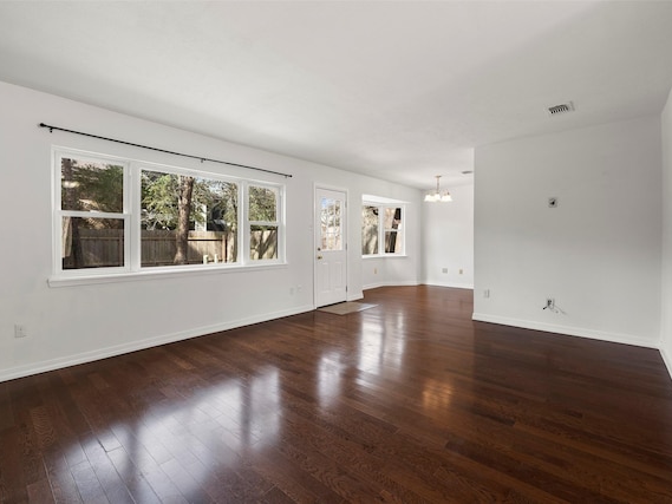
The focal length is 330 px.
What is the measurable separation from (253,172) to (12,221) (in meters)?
2.67

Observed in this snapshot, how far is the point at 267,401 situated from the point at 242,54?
2.57 metres

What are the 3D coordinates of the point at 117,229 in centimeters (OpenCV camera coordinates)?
(-238, -24, 347)

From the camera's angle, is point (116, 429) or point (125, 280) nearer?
point (116, 429)

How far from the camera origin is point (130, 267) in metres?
3.57

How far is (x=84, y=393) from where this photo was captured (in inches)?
98.9

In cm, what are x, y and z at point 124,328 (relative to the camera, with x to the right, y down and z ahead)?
(-228, 83, 344)

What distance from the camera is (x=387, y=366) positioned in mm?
3113

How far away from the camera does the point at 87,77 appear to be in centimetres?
263

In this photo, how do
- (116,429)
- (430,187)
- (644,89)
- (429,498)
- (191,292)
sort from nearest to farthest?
(429,498), (116,429), (644,89), (191,292), (430,187)

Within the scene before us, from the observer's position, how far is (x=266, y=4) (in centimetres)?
185

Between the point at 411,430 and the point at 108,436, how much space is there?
189cm

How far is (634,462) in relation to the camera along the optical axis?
1.81 meters

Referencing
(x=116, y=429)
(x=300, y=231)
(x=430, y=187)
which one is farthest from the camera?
(x=430, y=187)

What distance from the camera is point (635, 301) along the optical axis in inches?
150

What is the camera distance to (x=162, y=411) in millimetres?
2278

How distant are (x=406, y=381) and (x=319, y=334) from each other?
1592 mm

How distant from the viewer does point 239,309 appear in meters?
4.54

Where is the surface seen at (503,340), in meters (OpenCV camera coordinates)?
(1.98, 1.05, 3.92)

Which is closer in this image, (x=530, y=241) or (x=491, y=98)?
(x=491, y=98)

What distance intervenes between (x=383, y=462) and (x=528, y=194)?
4.02 m

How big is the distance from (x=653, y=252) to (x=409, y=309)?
3112 mm

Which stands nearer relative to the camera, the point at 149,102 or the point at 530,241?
the point at 149,102
